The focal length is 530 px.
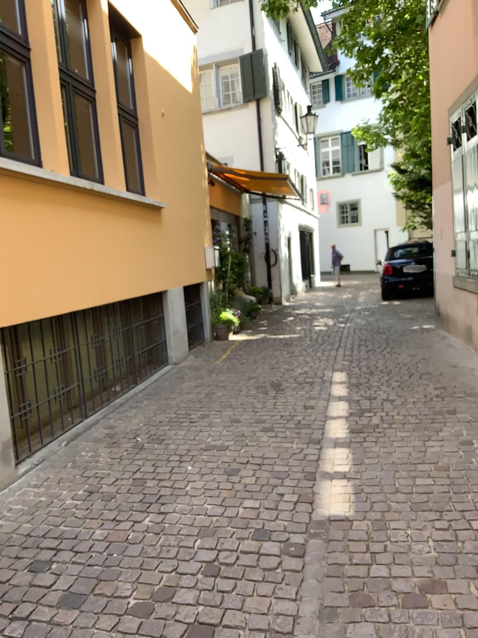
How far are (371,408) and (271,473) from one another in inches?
58.5

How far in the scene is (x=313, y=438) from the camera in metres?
4.00

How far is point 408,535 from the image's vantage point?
2574mm

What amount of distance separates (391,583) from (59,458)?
249cm

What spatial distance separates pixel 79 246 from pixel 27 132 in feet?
3.18

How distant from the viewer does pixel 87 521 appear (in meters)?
2.92

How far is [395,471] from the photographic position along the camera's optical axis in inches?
130

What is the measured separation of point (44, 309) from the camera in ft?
12.9

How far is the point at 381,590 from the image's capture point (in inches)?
86.9

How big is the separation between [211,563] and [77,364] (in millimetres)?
2703

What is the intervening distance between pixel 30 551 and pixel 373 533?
1.71 m

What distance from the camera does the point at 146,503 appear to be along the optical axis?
308 cm

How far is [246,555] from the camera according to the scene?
8.25ft

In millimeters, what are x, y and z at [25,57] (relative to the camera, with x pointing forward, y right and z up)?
(4188, -1687, 2036)

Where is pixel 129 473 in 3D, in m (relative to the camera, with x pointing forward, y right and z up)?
(3.52, -0.73, -1.03)

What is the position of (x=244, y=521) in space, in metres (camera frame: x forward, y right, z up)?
(2.83, 0.02, -1.08)

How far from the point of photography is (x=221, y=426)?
14.4 feet

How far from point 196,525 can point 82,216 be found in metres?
2.93
